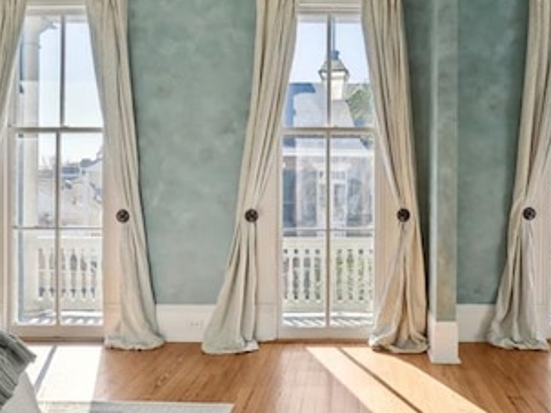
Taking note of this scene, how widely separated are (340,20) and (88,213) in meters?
2.58

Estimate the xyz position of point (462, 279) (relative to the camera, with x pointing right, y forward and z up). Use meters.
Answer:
(1.50, 4.70, -0.58)

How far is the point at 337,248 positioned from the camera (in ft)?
16.0

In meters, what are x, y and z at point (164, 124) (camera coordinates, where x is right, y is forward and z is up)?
(-0.87, 4.99, 0.66)

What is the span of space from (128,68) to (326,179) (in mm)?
1786

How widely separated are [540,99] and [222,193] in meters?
2.63

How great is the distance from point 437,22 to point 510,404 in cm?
261

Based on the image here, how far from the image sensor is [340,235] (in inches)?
192

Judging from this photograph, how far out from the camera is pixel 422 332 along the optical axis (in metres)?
4.56

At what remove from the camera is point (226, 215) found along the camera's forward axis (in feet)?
16.2

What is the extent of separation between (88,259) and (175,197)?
887 millimetres

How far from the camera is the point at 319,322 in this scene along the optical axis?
4924 millimetres

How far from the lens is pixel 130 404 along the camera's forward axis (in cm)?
361

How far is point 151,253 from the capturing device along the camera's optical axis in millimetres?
5015

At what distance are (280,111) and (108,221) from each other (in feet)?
5.33

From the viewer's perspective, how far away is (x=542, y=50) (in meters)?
4.47

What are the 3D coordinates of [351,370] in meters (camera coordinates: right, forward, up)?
(0.53, 4.11, -1.11)

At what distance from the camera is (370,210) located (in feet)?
15.9
